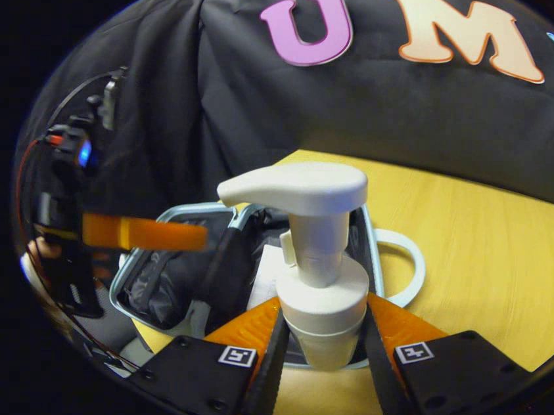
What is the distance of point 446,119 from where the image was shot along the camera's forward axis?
0.340 meters

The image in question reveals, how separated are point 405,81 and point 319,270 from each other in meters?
0.533

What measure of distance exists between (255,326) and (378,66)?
0.589 meters

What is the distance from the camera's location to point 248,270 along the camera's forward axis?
35.7 cm

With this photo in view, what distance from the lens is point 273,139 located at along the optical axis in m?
0.795

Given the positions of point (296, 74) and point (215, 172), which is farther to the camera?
point (215, 172)

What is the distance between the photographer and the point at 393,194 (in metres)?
0.464

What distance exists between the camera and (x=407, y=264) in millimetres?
294

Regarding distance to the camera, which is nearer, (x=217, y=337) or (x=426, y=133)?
(x=217, y=337)

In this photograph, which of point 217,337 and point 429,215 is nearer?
point 217,337

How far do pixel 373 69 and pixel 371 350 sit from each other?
58.8 cm

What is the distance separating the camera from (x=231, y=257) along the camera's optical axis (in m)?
0.320

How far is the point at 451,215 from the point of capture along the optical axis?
13.40 inches

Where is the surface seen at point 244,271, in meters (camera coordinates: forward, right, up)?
(0.344, -0.059, -0.123)

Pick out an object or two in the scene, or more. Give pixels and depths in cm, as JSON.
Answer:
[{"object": "yellow wooden table", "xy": [495, 249], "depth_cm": 22.4}, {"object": "white plastic pump bottle", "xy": [319, 269], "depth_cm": 8.5}, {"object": "black cloth wall", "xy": [364, 112], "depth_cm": 48.3}]

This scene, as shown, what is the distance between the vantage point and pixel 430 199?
403mm

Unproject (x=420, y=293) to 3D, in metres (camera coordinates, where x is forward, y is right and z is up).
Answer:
(0.242, 0.212, -0.157)

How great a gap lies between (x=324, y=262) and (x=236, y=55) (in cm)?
84.0
